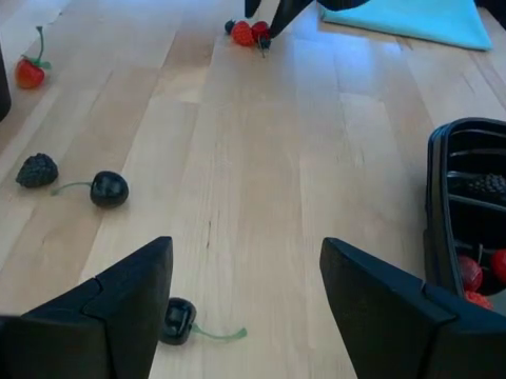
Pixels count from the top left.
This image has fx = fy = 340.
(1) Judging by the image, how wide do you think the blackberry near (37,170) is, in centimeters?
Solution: 2.7 cm
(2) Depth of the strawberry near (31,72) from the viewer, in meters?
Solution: 0.302 m
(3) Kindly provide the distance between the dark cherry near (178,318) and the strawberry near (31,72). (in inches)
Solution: 10.2 in
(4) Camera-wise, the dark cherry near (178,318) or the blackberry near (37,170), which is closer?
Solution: the dark cherry
